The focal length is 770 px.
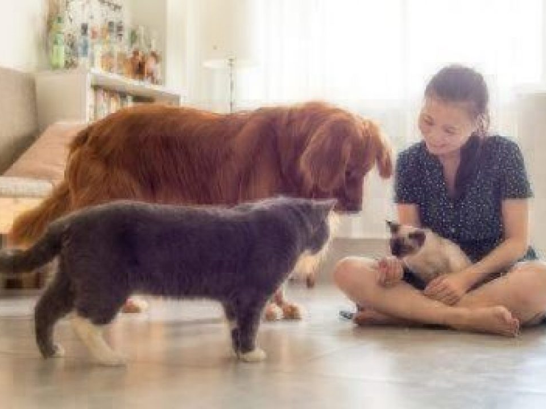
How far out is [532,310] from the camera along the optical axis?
6.06ft

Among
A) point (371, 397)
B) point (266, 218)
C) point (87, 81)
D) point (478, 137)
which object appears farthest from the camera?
point (87, 81)

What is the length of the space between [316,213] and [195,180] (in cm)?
71

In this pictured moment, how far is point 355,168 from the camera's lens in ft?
6.96

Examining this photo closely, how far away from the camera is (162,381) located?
1275 millimetres

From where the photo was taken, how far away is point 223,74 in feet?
14.2

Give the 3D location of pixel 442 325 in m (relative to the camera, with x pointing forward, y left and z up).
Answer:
(1.91, -0.42, -0.30)

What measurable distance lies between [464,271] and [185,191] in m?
0.80

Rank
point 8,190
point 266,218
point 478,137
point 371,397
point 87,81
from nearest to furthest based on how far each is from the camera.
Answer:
1. point 371,397
2. point 266,218
3. point 478,137
4. point 8,190
5. point 87,81

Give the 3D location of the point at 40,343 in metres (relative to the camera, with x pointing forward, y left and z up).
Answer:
(1.50, 0.44, -0.27)

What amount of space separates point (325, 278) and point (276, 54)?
4.06 ft

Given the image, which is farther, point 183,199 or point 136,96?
point 136,96

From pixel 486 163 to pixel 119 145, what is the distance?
0.99 meters

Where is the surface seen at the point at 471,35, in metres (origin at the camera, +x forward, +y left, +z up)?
(3.78, -0.98, 0.83)

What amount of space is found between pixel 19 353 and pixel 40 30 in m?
2.66

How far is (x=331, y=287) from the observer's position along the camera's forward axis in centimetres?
366

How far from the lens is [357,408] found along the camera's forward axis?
3.55ft

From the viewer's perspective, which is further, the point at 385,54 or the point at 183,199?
the point at 385,54

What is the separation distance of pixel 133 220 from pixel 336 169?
2.71 ft

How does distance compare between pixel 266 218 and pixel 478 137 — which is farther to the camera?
pixel 478 137

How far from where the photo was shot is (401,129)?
3925 mm

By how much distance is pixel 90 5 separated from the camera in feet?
13.6

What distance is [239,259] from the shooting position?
4.65 feet
